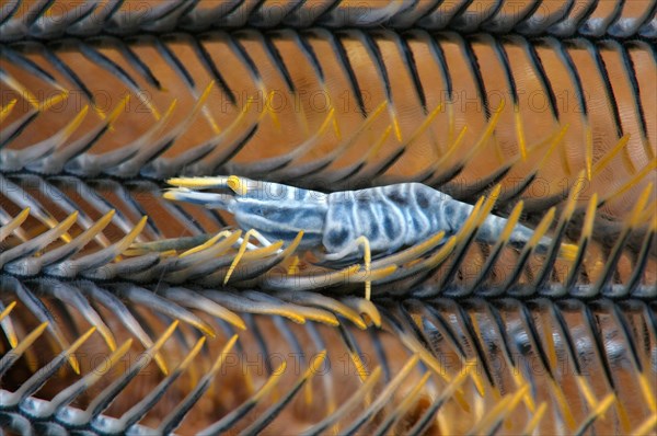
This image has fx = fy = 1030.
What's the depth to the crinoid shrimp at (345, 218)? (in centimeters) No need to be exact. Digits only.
5

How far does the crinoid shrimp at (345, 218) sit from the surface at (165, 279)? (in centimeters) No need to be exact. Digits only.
1

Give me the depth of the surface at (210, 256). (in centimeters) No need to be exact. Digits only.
5

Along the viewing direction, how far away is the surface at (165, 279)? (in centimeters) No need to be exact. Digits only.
5

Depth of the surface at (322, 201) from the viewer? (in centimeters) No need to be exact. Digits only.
5

